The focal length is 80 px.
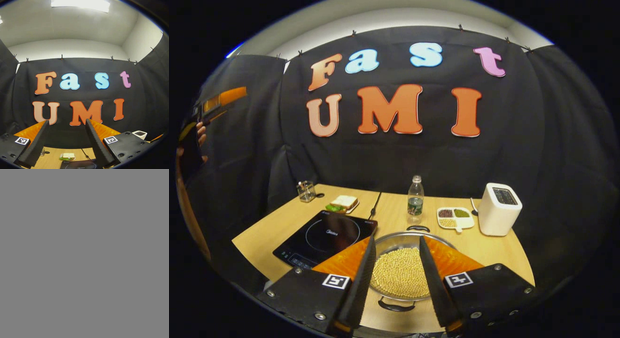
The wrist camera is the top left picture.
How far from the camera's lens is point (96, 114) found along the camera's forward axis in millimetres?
686

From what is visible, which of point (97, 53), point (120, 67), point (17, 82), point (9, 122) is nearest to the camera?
point (9, 122)

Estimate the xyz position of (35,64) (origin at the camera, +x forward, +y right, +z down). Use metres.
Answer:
(0.822, -0.603, -0.295)

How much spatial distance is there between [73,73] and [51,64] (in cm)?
31.1

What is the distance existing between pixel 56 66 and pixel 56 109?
1.805 ft

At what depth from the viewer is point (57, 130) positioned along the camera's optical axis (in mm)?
594

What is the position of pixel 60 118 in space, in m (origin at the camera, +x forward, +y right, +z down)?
(0.643, -0.207, 0.358)

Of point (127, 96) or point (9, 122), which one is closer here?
point (9, 122)

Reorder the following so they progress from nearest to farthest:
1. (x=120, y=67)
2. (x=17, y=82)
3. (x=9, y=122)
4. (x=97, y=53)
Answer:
(x=9, y=122), (x=17, y=82), (x=120, y=67), (x=97, y=53)

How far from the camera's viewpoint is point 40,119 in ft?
1.969

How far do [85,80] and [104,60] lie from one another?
423mm

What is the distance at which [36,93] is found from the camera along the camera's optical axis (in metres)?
0.690

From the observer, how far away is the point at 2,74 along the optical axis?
45.7 centimetres

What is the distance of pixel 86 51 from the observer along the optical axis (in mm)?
1648

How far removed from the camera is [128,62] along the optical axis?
99.6 centimetres

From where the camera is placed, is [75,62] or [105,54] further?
[105,54]

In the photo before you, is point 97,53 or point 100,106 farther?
point 97,53

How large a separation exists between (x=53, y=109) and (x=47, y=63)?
2.027 feet

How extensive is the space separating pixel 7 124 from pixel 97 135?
87.3 centimetres

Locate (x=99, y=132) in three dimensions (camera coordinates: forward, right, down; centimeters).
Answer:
(9.3, 2.6, 7.7)

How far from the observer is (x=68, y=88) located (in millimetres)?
754

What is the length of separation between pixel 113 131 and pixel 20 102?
90.5 centimetres

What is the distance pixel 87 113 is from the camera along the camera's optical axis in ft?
2.242
